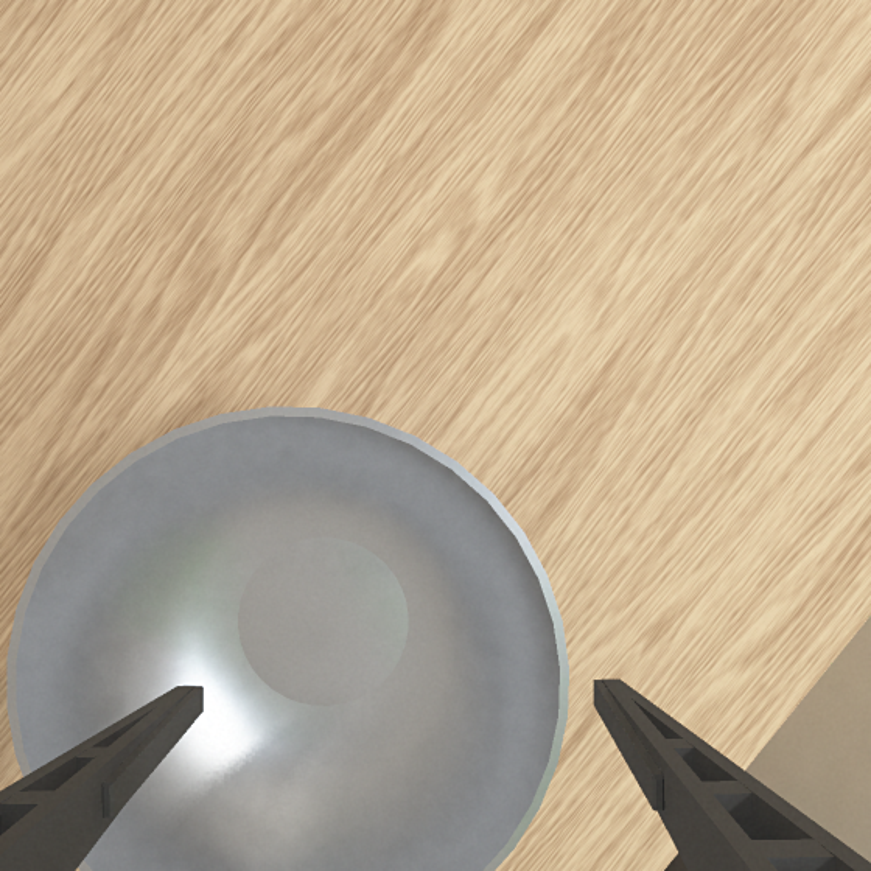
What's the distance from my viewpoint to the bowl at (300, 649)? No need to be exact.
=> 240 mm
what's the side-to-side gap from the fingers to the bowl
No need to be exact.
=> 49 mm left
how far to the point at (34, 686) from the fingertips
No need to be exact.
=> 141 mm
